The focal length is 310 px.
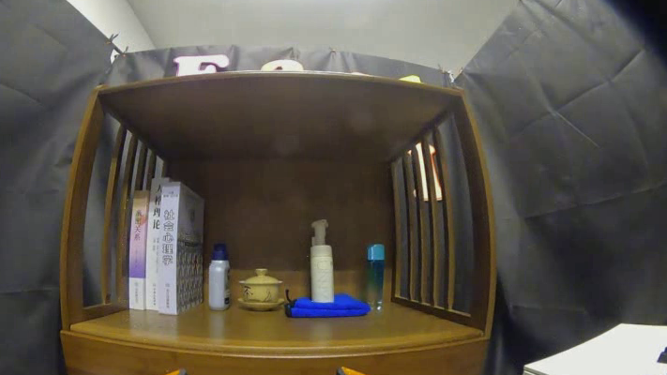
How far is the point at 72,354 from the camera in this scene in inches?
8.06

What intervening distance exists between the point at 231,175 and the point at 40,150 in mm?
735

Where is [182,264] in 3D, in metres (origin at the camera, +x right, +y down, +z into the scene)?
(-0.250, 0.144, 0.451)

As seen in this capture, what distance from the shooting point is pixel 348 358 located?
27.5cm

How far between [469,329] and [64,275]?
0.525 metres

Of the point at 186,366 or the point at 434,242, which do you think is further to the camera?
the point at 434,242

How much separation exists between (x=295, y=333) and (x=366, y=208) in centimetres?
41.4

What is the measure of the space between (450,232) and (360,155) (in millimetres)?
310

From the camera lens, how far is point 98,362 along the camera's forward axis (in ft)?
0.694

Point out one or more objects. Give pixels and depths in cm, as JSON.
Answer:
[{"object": "countertop", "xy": [264, 327], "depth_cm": 36.7}, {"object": "small ceramic pot", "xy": [261, 290], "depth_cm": 49.5}, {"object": "pump bottle", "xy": [321, 264], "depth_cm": 56.8}, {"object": "teal bottle", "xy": [374, 274], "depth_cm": 57.8}, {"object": "wooden cabinet", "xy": [273, 363], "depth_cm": 25.8}, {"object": "white bottle", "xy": [219, 278], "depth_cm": 48.6}]

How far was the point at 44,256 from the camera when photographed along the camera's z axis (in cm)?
59.8

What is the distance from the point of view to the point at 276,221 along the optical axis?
665 millimetres

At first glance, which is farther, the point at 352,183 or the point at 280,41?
the point at 280,41

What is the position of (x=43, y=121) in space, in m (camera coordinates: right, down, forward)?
(-0.967, -0.349, 0.698)

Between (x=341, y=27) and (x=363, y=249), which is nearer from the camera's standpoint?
(x=363, y=249)

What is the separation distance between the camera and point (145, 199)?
463 mm

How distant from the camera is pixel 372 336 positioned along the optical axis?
34.1 cm

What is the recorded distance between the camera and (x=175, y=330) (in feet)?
1.013
